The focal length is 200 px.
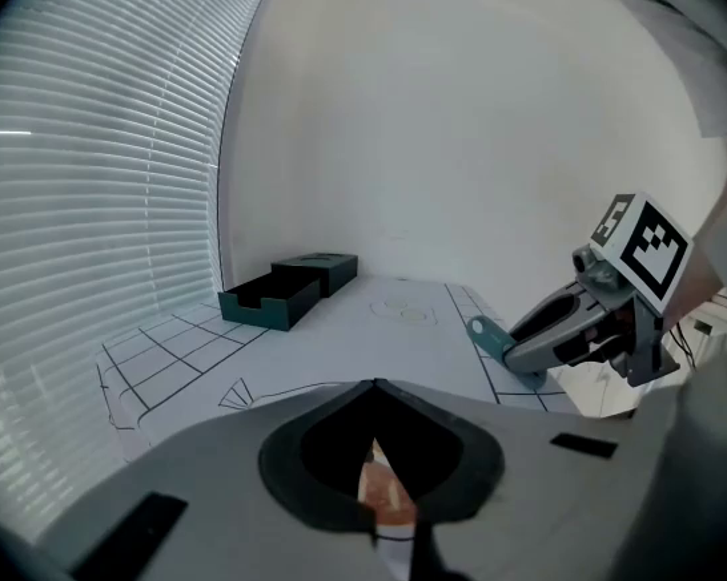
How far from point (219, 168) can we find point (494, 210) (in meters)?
0.72

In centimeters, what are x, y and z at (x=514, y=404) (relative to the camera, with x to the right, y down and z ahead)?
(14.4, 11.2, 15.1)

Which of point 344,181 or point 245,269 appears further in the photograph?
point 344,181

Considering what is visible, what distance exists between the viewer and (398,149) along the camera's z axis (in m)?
0.51

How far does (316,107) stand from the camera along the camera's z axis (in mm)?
518

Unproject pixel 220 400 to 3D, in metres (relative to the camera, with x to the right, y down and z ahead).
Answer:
(-0.129, 0.100, 0.147)

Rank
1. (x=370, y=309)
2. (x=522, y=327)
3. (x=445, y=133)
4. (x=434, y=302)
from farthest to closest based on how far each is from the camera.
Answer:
1. (x=445, y=133)
2. (x=434, y=302)
3. (x=370, y=309)
4. (x=522, y=327)

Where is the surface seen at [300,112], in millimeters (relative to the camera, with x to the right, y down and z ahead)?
(-220, -609, 532)

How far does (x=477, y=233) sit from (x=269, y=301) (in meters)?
0.56

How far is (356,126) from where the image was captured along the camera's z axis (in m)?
0.52

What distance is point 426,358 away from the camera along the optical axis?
0.23m

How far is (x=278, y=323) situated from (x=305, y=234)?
1.438 ft

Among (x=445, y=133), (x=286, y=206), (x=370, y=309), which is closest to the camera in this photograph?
(x=370, y=309)

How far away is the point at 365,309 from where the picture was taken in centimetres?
37.7

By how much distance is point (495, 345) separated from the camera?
0.576 feet

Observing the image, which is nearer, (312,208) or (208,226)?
(208,226)

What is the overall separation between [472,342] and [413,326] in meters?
0.09

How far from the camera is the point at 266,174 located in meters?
0.49

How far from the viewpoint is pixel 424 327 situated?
0.31 m

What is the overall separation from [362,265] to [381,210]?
177mm

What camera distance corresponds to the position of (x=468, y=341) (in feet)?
0.88
